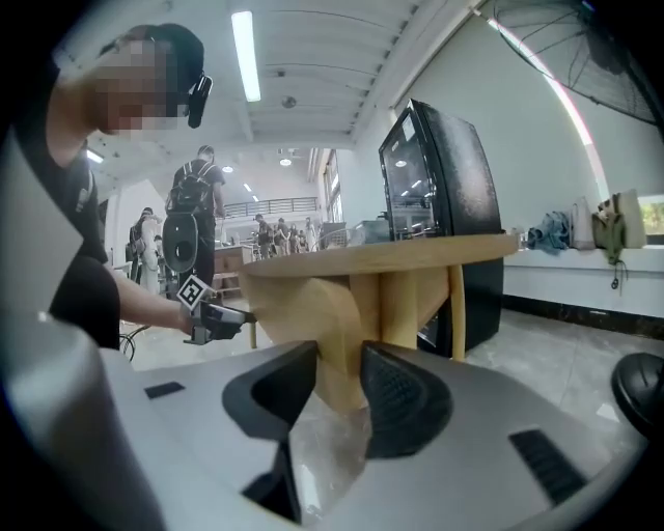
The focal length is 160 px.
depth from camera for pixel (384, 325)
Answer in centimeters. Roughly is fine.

14 cm

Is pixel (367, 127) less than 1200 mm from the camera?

no

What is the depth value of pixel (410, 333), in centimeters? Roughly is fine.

14 cm

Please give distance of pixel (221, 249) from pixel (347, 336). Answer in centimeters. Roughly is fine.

260 cm

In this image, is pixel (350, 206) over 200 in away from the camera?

no

